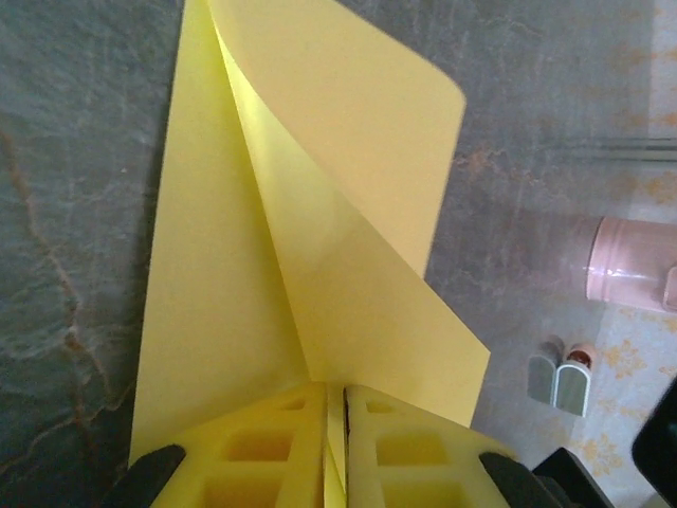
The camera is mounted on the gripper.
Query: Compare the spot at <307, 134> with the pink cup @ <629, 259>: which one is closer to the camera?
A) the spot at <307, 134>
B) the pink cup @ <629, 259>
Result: A)
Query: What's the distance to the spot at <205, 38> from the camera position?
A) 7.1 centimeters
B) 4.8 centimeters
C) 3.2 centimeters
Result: A)
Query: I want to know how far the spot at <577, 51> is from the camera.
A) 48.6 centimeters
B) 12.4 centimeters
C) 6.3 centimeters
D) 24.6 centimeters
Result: D)
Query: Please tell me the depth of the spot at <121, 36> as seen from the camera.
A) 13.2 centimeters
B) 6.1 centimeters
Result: B)
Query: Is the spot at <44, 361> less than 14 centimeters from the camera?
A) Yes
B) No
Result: A)
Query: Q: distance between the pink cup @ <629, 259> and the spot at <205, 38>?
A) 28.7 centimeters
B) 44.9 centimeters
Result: B)
